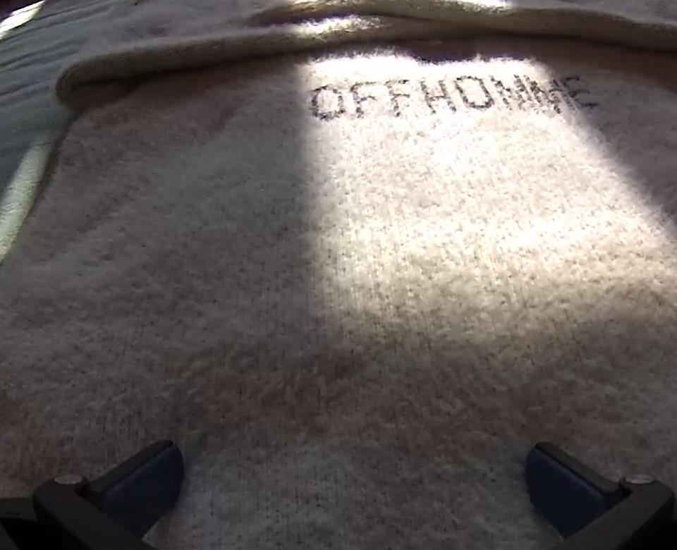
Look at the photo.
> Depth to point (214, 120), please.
About 260 mm
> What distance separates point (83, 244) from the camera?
About 206 mm
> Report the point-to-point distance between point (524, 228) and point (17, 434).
About 198 mm
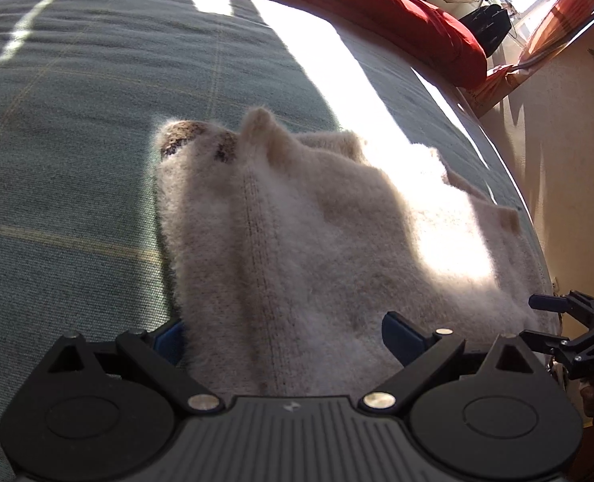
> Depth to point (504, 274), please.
About 285 mm
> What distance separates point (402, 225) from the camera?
About 209 mm
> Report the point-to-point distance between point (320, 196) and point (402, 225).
About 67 mm
